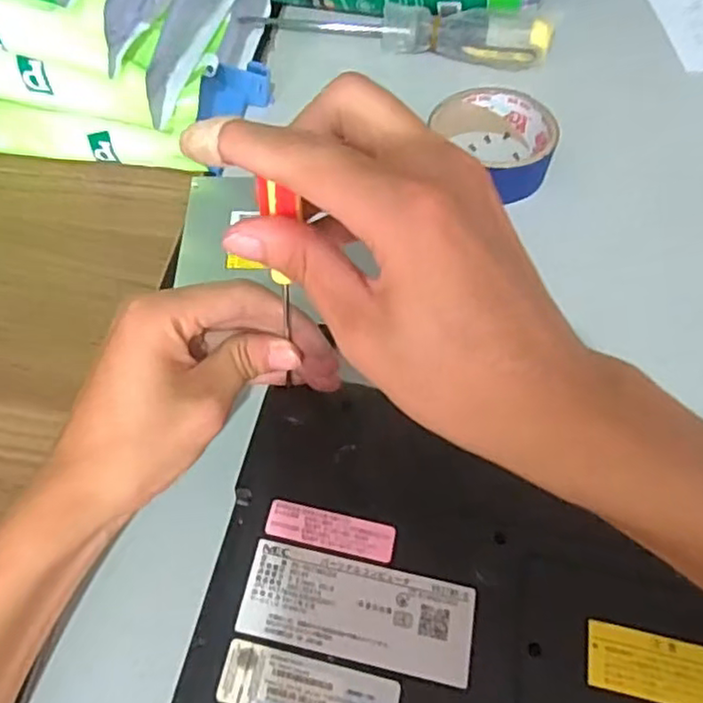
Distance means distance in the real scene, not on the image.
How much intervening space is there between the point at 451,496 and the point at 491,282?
5.62 inches

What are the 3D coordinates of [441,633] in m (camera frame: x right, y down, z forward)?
(0.037, 0.116, 0.275)

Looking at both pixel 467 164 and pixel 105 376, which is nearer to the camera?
pixel 467 164

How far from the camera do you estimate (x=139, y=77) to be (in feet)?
1.259

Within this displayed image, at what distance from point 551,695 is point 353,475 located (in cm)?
11.8

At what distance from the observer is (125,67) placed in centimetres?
37.9

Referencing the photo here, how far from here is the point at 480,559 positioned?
0.293 meters

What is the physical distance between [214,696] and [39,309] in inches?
10.00

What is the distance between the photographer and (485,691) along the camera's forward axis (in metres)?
0.265

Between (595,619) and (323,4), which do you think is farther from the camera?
(323,4)

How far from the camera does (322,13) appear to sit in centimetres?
57.6

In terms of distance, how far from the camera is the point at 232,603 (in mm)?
279

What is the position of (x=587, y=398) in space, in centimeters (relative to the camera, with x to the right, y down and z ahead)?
(7.3, 1.4, 20.7)

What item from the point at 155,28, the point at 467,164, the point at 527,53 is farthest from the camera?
the point at 527,53

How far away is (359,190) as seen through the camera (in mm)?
188

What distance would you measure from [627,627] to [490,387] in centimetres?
15.2

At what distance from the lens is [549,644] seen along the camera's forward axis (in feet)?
0.908

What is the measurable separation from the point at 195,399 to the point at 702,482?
187 millimetres

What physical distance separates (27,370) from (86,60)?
7.05 inches

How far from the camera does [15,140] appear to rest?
1.515 ft

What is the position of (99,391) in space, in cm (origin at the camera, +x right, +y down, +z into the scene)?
(-10.3, 1.6, 26.4)

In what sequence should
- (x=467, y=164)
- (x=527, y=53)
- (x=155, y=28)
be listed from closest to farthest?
1. (x=467, y=164)
2. (x=155, y=28)
3. (x=527, y=53)

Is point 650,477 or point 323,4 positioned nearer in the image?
point 650,477
